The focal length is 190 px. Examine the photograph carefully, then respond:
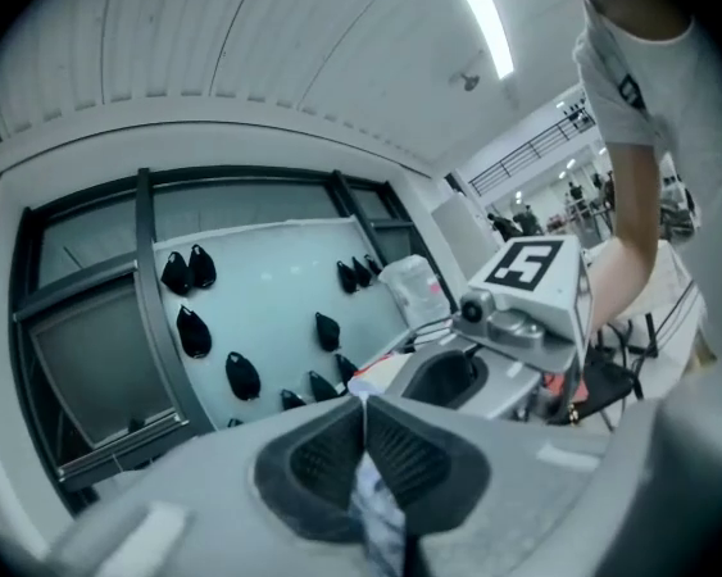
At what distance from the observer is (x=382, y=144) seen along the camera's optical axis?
83.66 inches

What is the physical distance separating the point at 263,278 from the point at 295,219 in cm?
58.0

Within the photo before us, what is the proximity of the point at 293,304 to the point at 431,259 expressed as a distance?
1859 mm

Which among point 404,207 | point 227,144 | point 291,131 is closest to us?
point 227,144

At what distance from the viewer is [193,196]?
3.431 ft

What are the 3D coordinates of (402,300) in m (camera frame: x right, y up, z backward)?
(0.253, -0.074, -1.177)

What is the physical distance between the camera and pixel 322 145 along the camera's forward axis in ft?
4.881

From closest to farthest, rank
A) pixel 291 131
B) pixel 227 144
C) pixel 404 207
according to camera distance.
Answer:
1. pixel 227 144
2. pixel 291 131
3. pixel 404 207

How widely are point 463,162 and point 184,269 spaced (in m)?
4.013

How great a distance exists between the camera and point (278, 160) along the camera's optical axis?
141.0cm

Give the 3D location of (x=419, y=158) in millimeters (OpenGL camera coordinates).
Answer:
(960, 2139, -2802)

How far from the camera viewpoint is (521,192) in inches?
222.91

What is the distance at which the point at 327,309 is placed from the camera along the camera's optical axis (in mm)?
1322

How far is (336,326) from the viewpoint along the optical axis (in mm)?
1187

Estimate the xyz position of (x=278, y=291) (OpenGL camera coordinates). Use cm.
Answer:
(-51.2, -1.6, -115.5)

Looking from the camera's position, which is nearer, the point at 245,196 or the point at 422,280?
the point at 422,280

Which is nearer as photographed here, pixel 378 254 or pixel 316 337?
pixel 316 337

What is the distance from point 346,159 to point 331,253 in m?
1.078

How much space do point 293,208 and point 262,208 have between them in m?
0.273

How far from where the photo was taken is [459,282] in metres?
2.243

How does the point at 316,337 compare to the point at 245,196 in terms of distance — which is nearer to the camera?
the point at 316,337

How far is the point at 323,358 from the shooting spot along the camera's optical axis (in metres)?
1.163

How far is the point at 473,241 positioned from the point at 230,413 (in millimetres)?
2622
